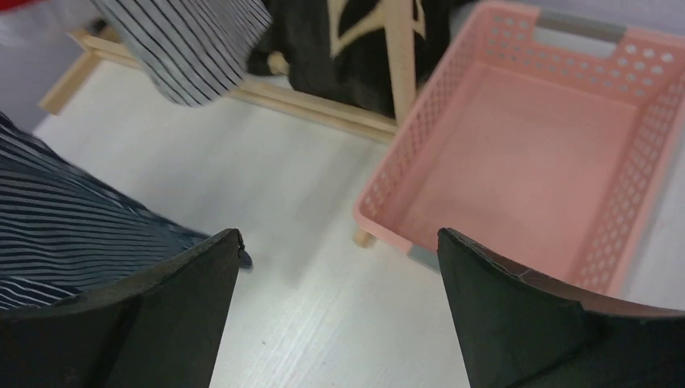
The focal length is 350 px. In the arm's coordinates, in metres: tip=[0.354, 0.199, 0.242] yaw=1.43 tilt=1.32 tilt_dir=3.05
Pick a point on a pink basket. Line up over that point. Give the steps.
Pink basket: at (524, 163)
Going straight down, the gripper lands at: (384, 305)
Offset right in the picture ≈ 0.162 m
Offset up in the picture ≈ 0.145 m
Picture right, in the arm's axes = (cos(yaw), sin(yaw)) = (cos(1.43), sin(1.43)) = (0.140, 0.990)
Picture up, in the arm's axes = (-sin(yaw), cos(yaw)) = (-0.990, 0.140)
Move = offset right × picture right + offset up × picture up = 0.162 × (0.140, 0.990) + 0.145 × (-0.990, 0.140) = (-0.121, 0.181) m
Goal = tip + move = (0.354, 0.199) + (-0.121, 0.181) = (0.233, 0.380) m
Length of the move = √((-0.121)² + 0.181²) = 0.218 m
Lined up before the move (within 0.02 m)? 0.218 ≥ 0.02, so no
